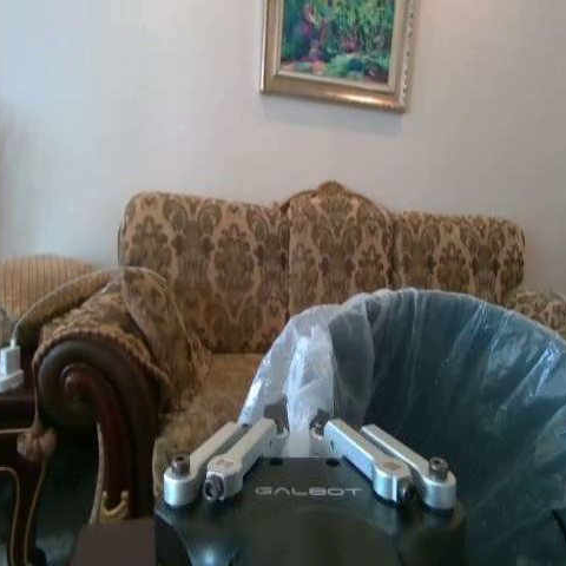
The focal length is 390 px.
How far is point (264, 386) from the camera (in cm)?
22.7
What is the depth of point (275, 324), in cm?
175.2
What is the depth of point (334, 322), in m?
0.25
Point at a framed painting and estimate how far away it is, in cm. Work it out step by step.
Pixel: (343, 52)
Endpoints: (263, 48), (410, 56)
Apparent size = √((410 - 263)² + (56 - 48)²) = 147 px
Real size ≈ 80.4 cm
Distance from the camera = focal length × real size / apparent size = 390 × 80.4 / 147 = 213.3 cm
